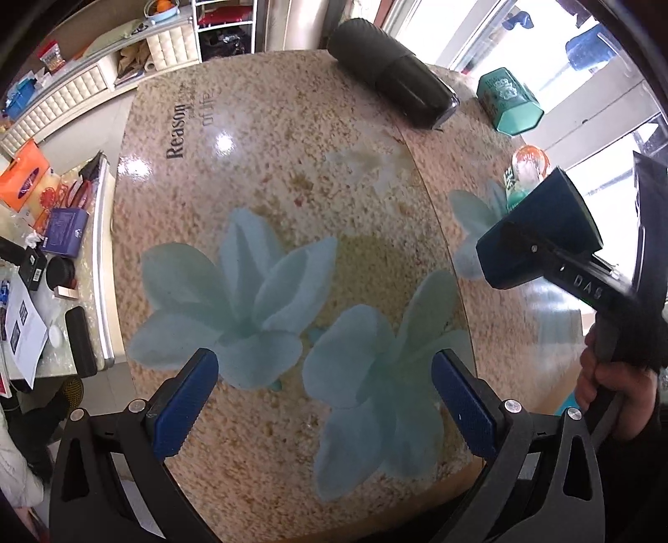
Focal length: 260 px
| measured distance the green hexagonal box @ <512, 105> to the spot at <436, 123> | 7.2 in |
| measured distance the dark flask @ <393, 96> to the bench @ <272, 201> | 7.8 in |
| measured distance the spot at <447, 318> to the spot at <177, 219> | 10.8 in |
| measured distance the spot at <405, 315> to the spot at <325, 83> | 11.5 in |
| measured distance the spot at <384, 210> to the spot at <385, 232> | 0.9 in |
| the bench @ <272, 201> distance from viewpoint | 8.6 in |
